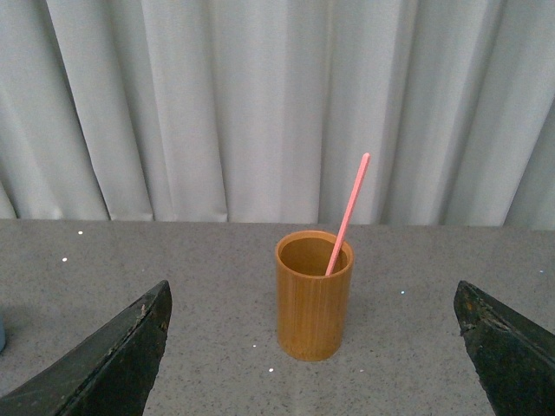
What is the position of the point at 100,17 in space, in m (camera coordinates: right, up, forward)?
(-0.249, 0.273, 0.479)

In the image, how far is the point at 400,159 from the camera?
642mm

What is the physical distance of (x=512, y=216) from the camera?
2.194ft

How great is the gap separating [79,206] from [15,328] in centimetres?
26.4

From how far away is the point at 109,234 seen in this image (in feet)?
2.03

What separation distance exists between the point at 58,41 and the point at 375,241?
57.2 cm

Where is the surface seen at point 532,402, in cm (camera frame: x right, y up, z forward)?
(5.4, -4.1, 7.3)

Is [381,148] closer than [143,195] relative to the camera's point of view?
Yes

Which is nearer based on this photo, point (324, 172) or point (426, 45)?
point (426, 45)

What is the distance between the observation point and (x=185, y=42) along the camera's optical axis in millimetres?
485

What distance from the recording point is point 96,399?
0.216ft

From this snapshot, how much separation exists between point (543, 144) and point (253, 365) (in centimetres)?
60.6

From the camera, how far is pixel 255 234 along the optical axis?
0.62 metres

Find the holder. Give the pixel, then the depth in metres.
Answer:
[313, 295], 0.345 metres

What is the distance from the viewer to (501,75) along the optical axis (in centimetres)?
55.4

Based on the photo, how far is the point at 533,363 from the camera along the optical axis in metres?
0.07

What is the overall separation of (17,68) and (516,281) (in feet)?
2.67
